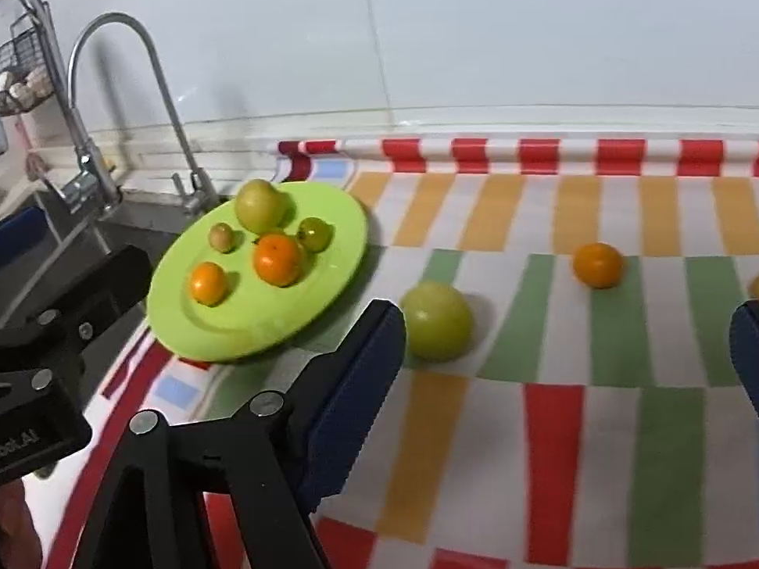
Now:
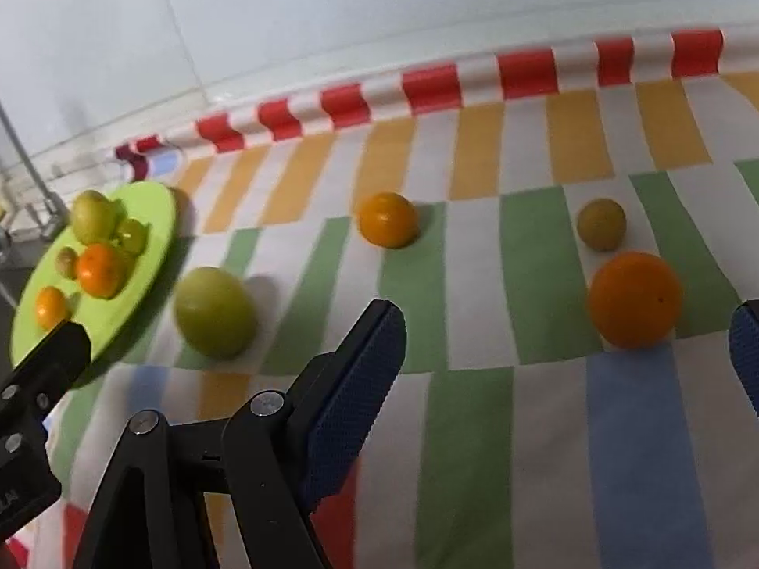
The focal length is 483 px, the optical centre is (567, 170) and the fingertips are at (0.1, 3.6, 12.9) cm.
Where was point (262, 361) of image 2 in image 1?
[478, 368]
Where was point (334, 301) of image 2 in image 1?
[547, 326]
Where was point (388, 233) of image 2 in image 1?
[599, 276]
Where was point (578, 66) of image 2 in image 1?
[740, 157]
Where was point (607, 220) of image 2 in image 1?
out of view
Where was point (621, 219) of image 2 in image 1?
out of view
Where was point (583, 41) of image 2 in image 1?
[750, 138]
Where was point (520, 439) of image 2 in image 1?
[709, 440]
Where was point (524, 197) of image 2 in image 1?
[703, 261]
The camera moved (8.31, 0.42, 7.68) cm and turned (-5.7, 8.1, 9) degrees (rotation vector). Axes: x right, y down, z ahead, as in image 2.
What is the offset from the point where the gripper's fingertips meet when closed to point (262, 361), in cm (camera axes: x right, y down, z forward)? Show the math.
Match in image 1: (478, 368)
Lens distortion: too large to triangulate
Estimated depth: about 20.0 cm
Right of the camera: about -15.9 cm
Down from the camera: about 10.0 cm
From the fingertips = (right, down, depth) - fingertips = (-15.9, 10.0, 20.0) - (0.1, 3.6, 12.9) = (-16.0, 6.4, 7.1) cm
Between the fingers? no
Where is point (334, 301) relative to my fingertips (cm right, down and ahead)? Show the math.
Match in image 1: (547, 326)
Lens distortion: too large to triangulate
Estimated depth: about 23.1 cm
Right of the camera: about -12.5 cm
Down from the camera: about 7.0 cm
From the fingertips = (right, down, depth) - fingertips = (-12.5, 7.0, 23.1) - (0.1, 3.6, 12.9) = (-12.6, 3.4, 10.2) cm
Between the fingers? no
